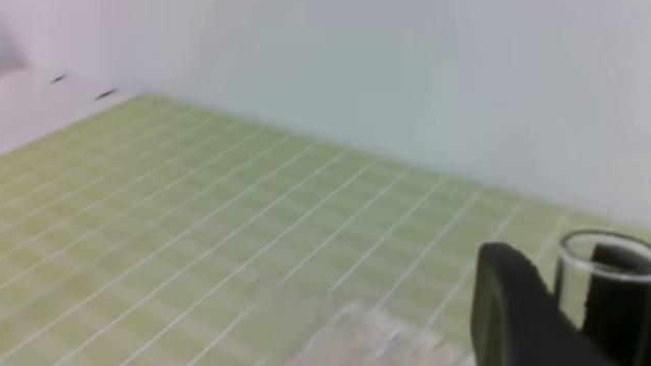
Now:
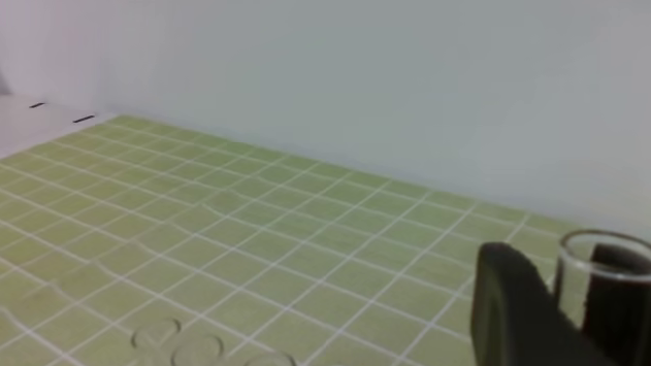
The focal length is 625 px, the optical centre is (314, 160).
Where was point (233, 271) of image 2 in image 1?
[261, 234]
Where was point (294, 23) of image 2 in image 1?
[299, 28]
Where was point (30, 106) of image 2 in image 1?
[51, 81]
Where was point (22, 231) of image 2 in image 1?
[84, 201]
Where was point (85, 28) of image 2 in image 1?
[106, 16]
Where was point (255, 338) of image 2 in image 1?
[285, 284]
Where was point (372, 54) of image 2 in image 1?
[365, 58]
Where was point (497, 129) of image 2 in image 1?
[462, 122]
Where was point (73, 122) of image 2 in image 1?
[96, 98]
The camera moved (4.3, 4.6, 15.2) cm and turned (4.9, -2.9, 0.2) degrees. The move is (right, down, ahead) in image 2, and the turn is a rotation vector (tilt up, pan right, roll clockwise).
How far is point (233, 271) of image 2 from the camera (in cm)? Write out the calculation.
In image 1: (261, 234)
Lens distortion: small
Corrected for the turn = (261, 234) rotated by (-4.9, 2.9, -0.2) degrees = (293, 289)
Disparity in x = 293 - 233 = 60 px
Pixels from centre = 293 - 314 = -21 px
Depth = (focal length × move right - pixels from centre × move ahead) / disparity = (625 × 4.3 - (-21) × 15.2) / 60 = (2687.5 - (-319.2)) / 60 = 3006.7 / 60 = 50.1 cm
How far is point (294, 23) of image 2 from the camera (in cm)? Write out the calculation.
In image 1: (299, 28)
Lens distortion: small
Corrected for the turn = (299, 28) rotated by (-4.9, 2.9, -0.2) degrees = (330, 83)
Disparity in y = 83 - 23 = 60 px
Pixels from centre = 83 - 160 = -77 px
Depth = (focal length × move down - pixels from centre × move ahead) / disparity = (625 × 4.6 - (-77) × 15.2) / 60 = (2875 - (-1170.4)) / 60 = 4045.4 / 60 = 67.4 cm
